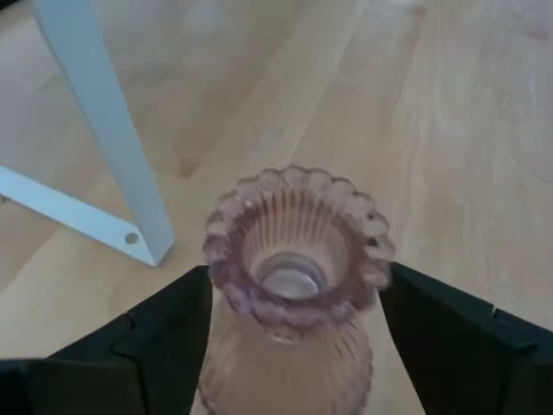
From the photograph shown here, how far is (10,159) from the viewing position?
209mm

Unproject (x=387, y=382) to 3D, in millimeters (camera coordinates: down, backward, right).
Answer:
(67, -143, 42)

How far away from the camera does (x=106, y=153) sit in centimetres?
11.6

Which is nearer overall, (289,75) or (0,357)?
(0,357)

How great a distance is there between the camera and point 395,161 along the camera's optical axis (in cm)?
21.3

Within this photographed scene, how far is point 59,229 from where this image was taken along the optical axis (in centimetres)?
17.9

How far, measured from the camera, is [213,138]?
0.222 metres

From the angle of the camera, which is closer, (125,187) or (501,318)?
(501,318)

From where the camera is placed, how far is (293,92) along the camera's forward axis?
0.250 meters

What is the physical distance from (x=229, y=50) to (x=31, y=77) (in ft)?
0.470

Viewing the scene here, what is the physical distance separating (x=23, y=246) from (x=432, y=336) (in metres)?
0.181

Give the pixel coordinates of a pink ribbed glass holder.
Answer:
[296, 271]

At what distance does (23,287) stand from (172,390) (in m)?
0.129

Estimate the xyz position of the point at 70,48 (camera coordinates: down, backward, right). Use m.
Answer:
(-0.040, -0.091, -0.052)

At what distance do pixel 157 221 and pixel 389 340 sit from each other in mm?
109

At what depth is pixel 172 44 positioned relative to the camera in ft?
0.933

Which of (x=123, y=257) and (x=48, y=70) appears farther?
(x=48, y=70)

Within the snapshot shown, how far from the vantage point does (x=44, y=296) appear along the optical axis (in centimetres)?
15.8
